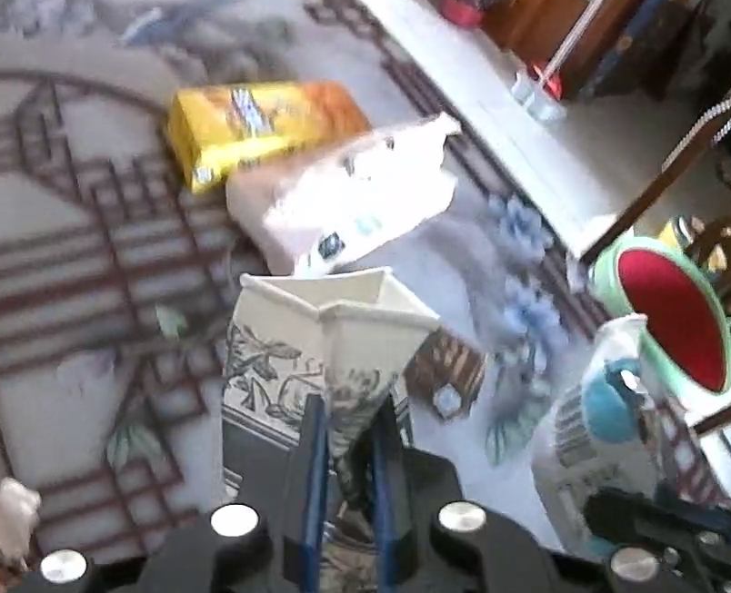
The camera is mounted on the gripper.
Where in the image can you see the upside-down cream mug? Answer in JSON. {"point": null}
Locate a small brown box and estimate the distance from the camera (centimetres). Answer in JSON. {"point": [445, 371], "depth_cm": 32.0}
Report the depth value at the yellow rectangular packet. Use centimetres. Answer in JSON. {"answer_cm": 34.3}
